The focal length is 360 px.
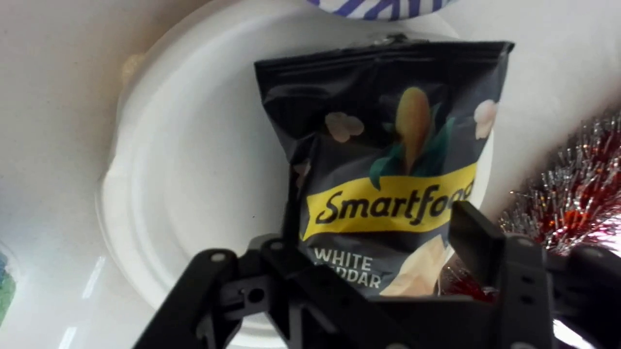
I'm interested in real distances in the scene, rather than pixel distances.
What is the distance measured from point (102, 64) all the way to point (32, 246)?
107 mm

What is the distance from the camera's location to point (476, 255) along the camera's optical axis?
0.139 meters

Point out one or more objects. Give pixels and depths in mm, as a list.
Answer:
- packet [388,155]: 151 mm
- plate [194,146]: 188 mm

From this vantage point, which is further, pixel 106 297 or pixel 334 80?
pixel 106 297

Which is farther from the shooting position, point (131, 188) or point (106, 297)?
point (106, 297)

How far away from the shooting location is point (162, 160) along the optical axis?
183mm

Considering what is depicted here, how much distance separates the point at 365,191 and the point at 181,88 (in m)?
0.097

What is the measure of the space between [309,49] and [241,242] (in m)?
0.122

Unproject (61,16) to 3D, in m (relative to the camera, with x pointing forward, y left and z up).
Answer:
(0.151, 0.106, 0.067)

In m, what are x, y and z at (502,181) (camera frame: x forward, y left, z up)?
(0.258, -0.138, -0.004)

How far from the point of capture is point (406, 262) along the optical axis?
16.7 cm

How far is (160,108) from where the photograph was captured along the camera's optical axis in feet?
0.537

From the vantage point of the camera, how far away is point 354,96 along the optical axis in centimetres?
14.6

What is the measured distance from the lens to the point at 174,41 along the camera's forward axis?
150 millimetres

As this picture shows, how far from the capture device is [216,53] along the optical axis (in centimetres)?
16.2

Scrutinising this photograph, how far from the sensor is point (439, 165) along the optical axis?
15.2cm

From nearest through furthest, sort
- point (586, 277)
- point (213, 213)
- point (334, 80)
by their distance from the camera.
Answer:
point (586, 277) → point (334, 80) → point (213, 213)

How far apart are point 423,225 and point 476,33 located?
12.1cm
